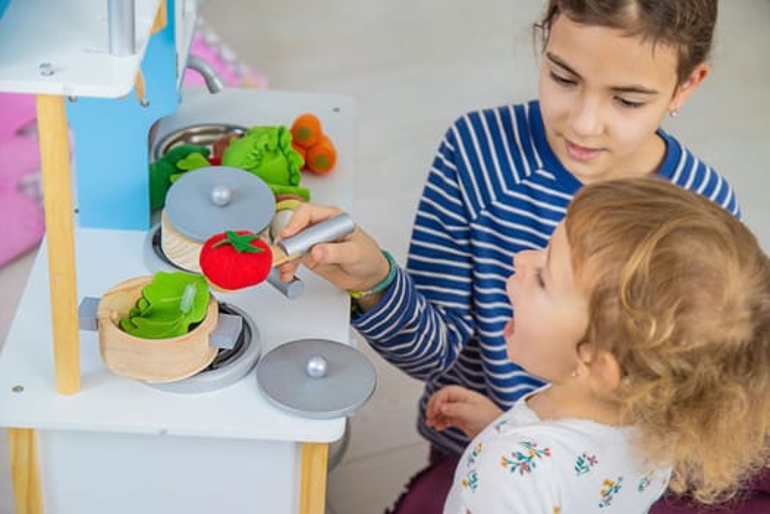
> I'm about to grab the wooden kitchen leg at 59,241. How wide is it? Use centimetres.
2.3 centimetres.
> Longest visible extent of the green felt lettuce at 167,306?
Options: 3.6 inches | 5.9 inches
3.6 inches
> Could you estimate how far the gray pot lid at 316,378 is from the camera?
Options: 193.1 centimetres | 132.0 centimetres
193.1 centimetres
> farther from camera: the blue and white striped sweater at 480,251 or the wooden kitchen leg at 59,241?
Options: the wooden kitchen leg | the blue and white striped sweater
the blue and white striped sweater
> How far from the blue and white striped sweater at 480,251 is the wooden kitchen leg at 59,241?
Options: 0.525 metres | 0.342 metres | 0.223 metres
0.525 metres
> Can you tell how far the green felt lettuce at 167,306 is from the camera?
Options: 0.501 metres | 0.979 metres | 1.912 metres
1.912 metres
